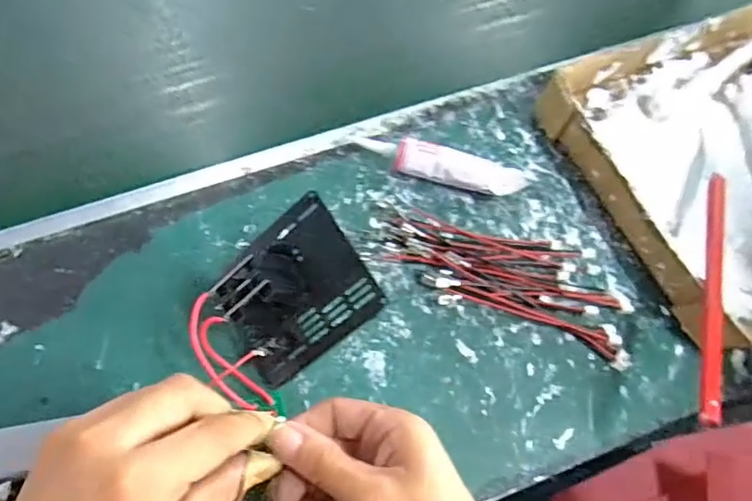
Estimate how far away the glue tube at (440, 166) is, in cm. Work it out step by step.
Edge pixels: (350, 140), (525, 188)
True span ≈ 13.6 cm
Apparent span = √((525 - 350)² + (188 - 140)²) = 181 px
Focal length ≈ 550 px
Distance = focal length × true span / apparent span = 550 × 13.6 / 181 = 41.3 cm
